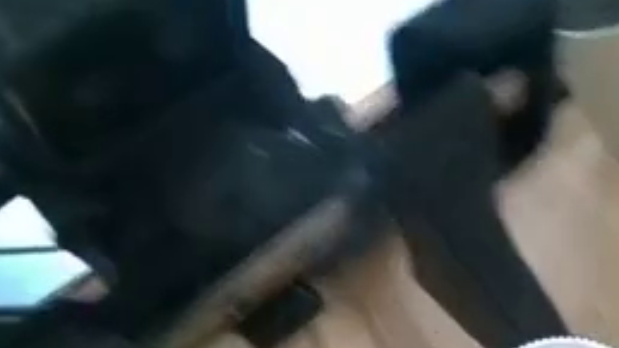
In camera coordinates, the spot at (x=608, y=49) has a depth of 472 millimetres.
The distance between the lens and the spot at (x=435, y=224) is 175 millimetres.
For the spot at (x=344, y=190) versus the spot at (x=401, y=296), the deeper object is the spot at (x=401, y=296).
